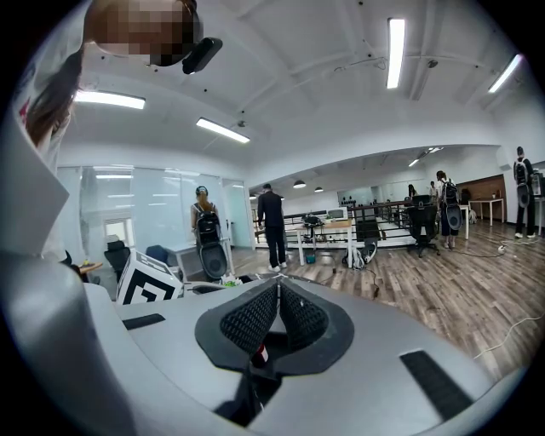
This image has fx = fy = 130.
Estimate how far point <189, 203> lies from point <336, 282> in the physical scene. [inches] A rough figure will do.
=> 129 in.
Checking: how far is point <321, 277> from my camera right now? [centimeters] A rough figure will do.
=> 186 cm.
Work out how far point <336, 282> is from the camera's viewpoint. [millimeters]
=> 1621 mm.
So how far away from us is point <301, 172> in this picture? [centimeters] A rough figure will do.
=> 336 cm.
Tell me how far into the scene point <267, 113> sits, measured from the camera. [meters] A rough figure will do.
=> 2.80 m.
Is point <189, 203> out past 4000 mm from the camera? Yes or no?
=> No.
